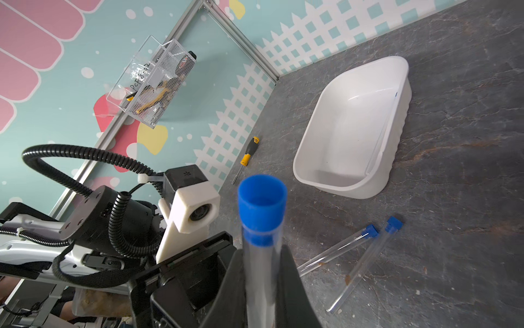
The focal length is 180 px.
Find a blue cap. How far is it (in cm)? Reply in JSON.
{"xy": [395, 224], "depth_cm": 25.1}
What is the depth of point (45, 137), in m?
0.543
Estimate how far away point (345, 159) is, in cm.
36.7
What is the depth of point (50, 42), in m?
0.529
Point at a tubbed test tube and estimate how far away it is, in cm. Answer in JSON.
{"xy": [377, 246], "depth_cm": 26.3}
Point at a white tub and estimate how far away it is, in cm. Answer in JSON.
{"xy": [344, 157], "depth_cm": 37.2}
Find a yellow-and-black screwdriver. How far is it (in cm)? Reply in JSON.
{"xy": [253, 144], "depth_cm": 66.7}
